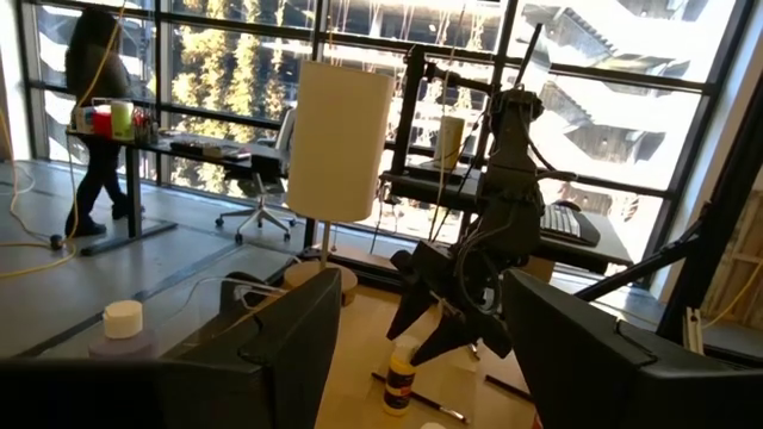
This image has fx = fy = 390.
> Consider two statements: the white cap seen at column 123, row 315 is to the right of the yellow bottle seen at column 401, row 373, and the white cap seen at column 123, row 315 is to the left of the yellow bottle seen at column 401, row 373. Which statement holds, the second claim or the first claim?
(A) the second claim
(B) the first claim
(A) the second claim
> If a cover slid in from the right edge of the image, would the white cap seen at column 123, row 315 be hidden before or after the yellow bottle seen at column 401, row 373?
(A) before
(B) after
(B) after
